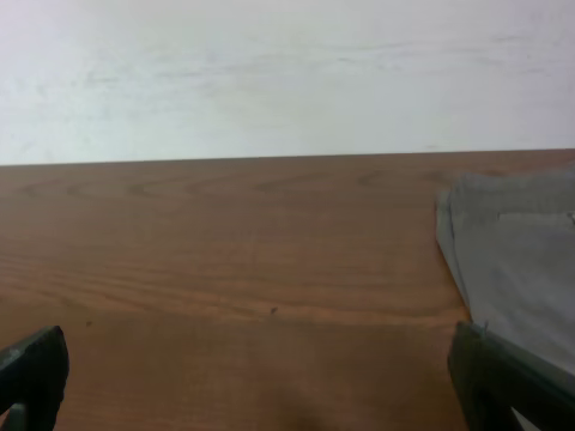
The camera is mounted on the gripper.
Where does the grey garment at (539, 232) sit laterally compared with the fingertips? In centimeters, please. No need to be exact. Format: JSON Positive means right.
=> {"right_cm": 28}
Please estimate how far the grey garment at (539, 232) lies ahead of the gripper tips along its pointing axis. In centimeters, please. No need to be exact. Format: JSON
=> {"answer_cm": 26}
